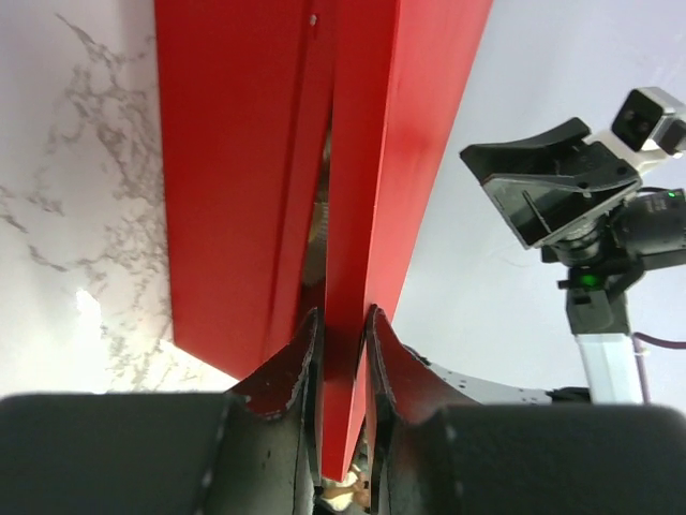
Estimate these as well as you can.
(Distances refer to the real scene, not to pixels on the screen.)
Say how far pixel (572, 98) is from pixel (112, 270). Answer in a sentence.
A string stretched from pixel (572, 98) to pixel (112, 270) would measure 775 millimetres.
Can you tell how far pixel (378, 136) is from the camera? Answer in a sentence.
Relative to the camera, pixel (378, 136) sits at a depth of 95 millimetres.
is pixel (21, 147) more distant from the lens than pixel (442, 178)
Nope
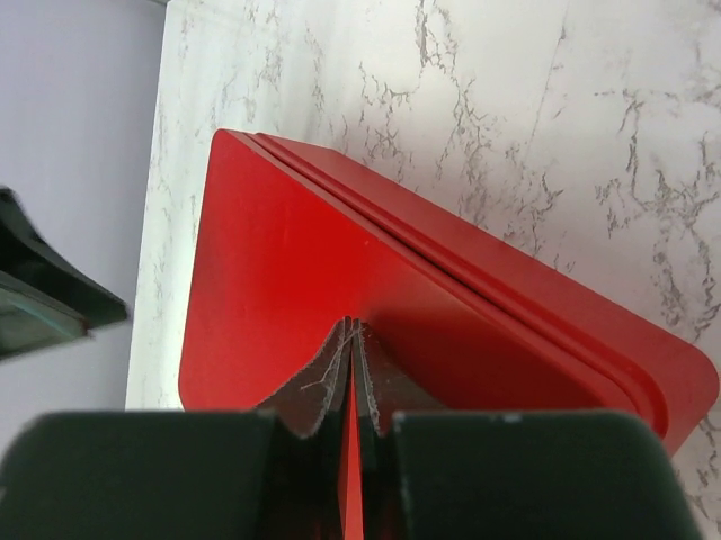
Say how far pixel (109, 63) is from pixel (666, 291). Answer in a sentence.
A string stretched from pixel (109, 63) to pixel (666, 291) would measure 708 millimetres.
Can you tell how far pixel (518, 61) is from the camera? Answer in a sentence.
Relative to the camera, pixel (518, 61) sits at a depth of 191 millimetres.
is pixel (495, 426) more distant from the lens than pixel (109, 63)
Nope
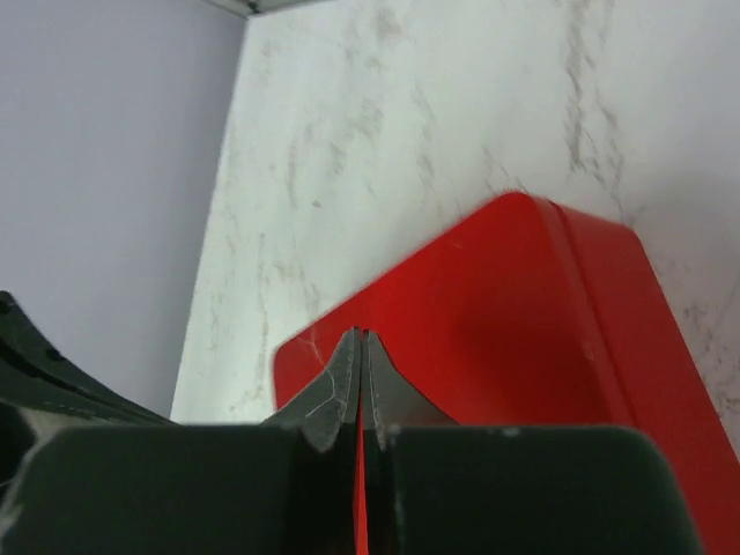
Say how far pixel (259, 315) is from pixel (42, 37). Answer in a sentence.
A string stretched from pixel (259, 315) to pixel (42, 37) would measure 406 millimetres.
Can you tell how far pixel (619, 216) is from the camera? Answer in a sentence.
Relative to the camera, pixel (619, 216) sits at a depth of 185 millimetres.
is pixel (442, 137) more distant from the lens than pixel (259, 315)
Nope
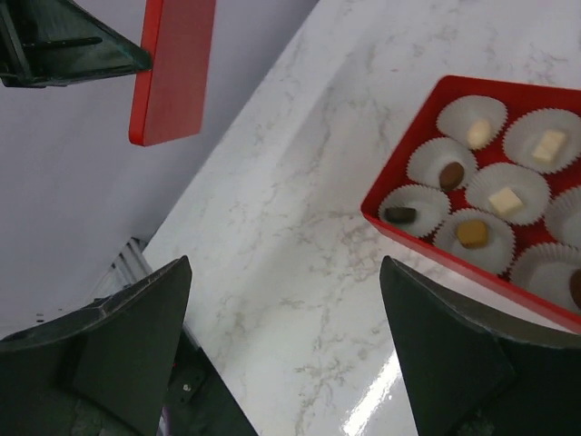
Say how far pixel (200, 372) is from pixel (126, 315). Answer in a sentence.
A string stretched from pixel (200, 372) to pixel (126, 315) would measure 486 millimetres.
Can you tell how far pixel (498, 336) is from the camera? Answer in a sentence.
Relative to the camera, pixel (498, 336) sits at a depth of 72 millimetres.
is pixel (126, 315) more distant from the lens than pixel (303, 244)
Nope
